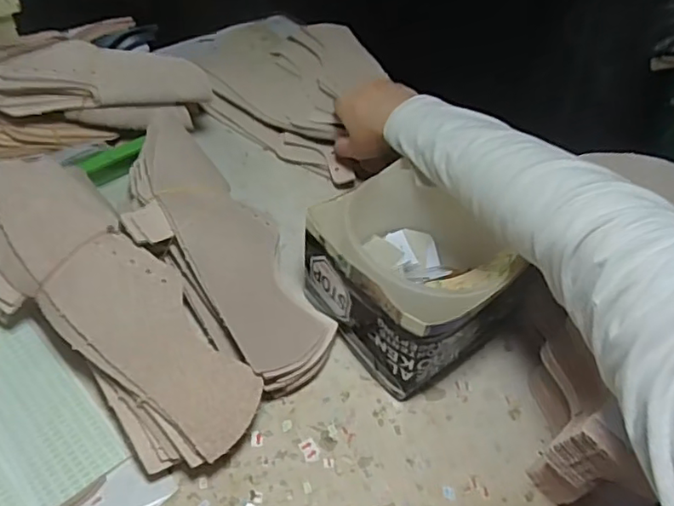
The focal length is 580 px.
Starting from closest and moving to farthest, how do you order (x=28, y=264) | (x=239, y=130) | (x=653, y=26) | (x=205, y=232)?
(x=28, y=264) → (x=205, y=232) → (x=239, y=130) → (x=653, y=26)

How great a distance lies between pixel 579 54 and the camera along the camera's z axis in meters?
1.67

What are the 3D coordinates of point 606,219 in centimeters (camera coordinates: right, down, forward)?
(13.5, -1.7, 29.2)

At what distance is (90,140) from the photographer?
527 millimetres

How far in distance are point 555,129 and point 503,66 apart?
0.26m

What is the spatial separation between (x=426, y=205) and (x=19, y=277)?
32.0cm

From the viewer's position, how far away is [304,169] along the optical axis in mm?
597

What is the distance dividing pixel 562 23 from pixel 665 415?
167.6 centimetres

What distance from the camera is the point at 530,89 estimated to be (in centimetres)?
176.7

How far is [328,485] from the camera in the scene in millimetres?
394

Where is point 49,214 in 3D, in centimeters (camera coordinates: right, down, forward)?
(-20.5, -2.8, 41.6)

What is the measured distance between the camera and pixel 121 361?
1.286ft

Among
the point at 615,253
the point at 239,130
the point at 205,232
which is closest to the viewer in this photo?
the point at 615,253

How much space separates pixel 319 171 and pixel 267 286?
7.08 inches

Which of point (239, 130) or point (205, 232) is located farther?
point (239, 130)

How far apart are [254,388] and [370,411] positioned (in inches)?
3.56

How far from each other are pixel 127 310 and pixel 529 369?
1.006 feet

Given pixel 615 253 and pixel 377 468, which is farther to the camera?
pixel 377 468

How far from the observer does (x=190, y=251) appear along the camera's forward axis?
0.45 metres

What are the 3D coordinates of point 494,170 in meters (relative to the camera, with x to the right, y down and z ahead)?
(0.098, -0.051, 0.360)

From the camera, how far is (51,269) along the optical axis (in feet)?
1.33

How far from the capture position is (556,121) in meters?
1.72

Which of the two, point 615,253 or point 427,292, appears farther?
point 427,292
